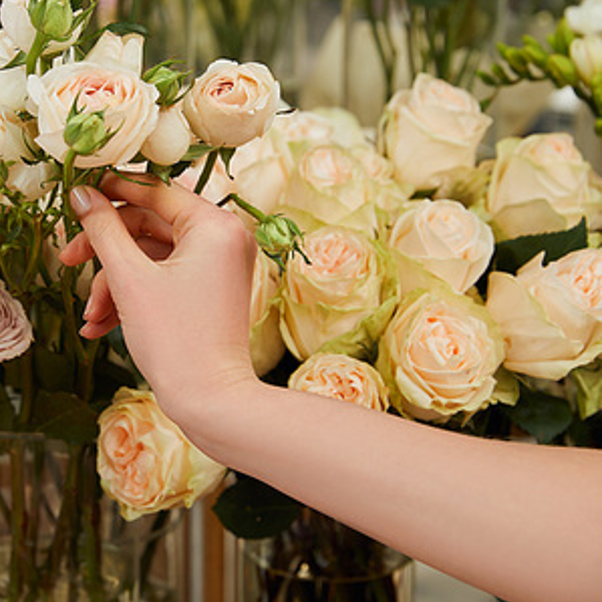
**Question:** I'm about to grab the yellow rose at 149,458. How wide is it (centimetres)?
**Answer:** Approx. 7.8 cm.

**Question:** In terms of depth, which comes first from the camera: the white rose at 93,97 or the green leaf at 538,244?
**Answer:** The white rose.

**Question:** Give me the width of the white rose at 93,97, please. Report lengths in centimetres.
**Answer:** Approx. 6.8 cm.

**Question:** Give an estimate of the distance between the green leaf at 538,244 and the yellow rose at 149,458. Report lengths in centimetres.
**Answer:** Approx. 29.8 cm.

